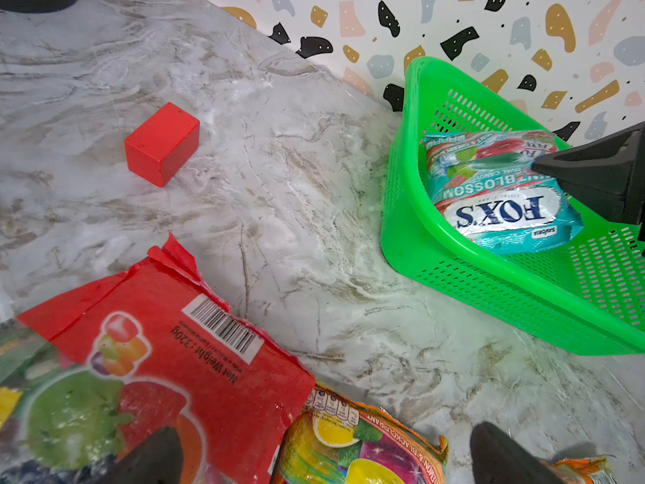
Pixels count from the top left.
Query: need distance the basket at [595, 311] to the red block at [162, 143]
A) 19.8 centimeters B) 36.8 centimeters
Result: B) 36.8 centimeters
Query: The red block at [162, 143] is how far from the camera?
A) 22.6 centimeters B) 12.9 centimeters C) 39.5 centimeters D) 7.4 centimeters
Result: A) 22.6 centimeters
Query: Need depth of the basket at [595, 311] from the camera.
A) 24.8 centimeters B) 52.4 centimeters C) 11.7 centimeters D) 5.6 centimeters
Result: A) 24.8 centimeters
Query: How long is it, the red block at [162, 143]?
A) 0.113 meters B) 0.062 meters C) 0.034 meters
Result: B) 0.062 meters
